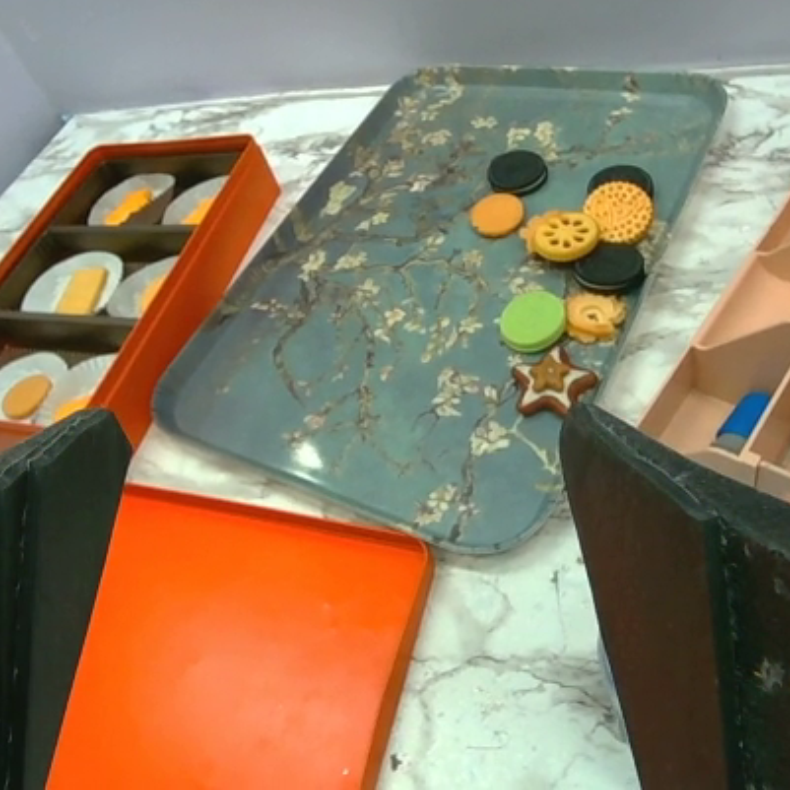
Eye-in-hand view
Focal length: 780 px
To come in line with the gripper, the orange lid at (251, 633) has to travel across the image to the right.
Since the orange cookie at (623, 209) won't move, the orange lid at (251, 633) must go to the right in the image to meet it.
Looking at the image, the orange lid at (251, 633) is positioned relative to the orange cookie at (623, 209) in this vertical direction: down.
